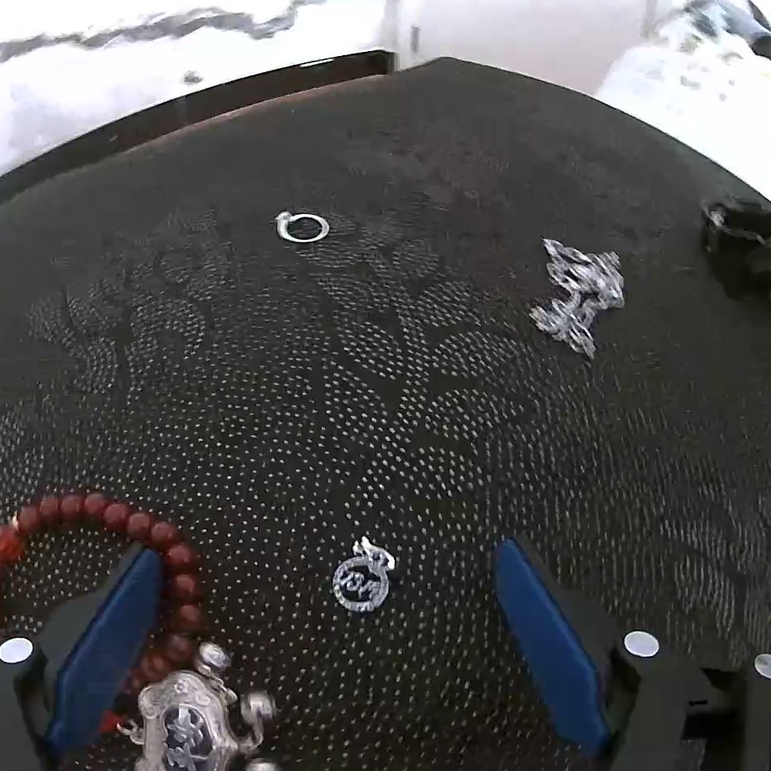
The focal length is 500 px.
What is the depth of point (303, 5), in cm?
116.9
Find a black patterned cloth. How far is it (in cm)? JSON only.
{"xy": [323, 417], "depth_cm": 12.4}
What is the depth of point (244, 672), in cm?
8.9
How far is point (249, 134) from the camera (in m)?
0.23
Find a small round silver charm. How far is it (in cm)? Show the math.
Location: (361, 583)
Edges: (344, 608), (384, 548)
Apparent size = sqrt((384 - 344)^2 + (608 - 548)^2) = 72 px
Physical size ≈ 1.5 cm
Depth = focal length * physical size / apparent size = 500 * 1.5 / 72 = 10.4 cm
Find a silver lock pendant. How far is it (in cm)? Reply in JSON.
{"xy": [193, 737], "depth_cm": 7.9}
